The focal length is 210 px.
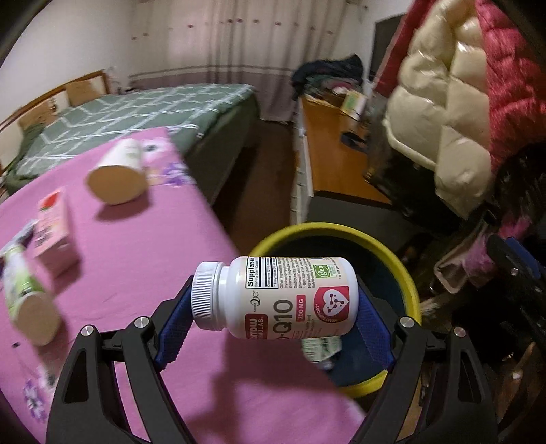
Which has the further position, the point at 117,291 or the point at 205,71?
the point at 205,71

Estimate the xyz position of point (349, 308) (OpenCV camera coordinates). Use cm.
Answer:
(3.7, 3.9, 8.8)

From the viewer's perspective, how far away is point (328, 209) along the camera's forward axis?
23.93 inches

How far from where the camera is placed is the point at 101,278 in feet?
0.480

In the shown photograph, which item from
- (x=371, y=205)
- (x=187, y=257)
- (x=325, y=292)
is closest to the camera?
(x=325, y=292)

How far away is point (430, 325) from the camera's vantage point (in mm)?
340

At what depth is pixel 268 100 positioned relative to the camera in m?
2.367

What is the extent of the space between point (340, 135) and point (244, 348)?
1.046 meters

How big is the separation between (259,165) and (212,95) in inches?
28.92

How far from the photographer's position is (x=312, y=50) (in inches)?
76.38

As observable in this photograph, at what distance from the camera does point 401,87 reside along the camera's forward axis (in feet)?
0.993

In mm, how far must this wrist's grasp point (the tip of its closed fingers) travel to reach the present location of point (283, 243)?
147

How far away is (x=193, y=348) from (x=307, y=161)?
72.0 centimetres

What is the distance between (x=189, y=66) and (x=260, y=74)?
39.05 inches

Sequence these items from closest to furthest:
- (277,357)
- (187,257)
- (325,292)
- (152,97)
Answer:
(325,292) → (277,357) → (187,257) → (152,97)

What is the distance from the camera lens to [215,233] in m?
0.206

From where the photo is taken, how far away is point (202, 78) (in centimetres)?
219.6

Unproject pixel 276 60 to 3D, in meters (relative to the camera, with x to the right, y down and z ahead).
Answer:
(0.073, -2.033, 2.019)

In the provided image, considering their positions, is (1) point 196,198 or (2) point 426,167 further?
(2) point 426,167

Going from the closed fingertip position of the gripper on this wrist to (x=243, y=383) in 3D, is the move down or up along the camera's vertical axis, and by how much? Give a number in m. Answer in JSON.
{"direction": "down", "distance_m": 0.072}

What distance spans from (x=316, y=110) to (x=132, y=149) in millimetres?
1341

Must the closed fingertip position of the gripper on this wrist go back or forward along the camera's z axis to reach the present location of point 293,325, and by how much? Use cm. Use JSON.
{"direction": "back", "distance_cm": 4.4}

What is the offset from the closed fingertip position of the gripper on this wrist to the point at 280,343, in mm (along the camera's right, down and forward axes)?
(8, 51, 6)

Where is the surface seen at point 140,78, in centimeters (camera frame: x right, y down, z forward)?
(-192.5, -216.5, 208.2)

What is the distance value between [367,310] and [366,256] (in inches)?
9.02

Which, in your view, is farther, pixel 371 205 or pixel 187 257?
pixel 371 205

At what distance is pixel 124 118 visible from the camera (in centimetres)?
100.8
